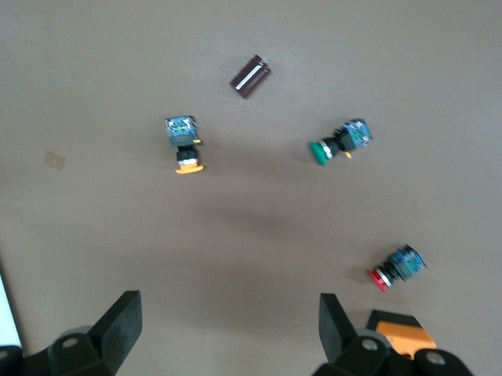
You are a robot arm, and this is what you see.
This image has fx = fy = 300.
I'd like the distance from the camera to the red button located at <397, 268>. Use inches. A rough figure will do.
approximately 18 in
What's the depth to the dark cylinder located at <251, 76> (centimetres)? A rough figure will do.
approximately 40 cm
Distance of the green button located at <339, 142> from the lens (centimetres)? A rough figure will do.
approximately 42 cm
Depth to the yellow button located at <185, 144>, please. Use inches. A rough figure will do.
approximately 16 in
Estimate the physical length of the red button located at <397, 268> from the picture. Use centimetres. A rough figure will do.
approximately 8 cm
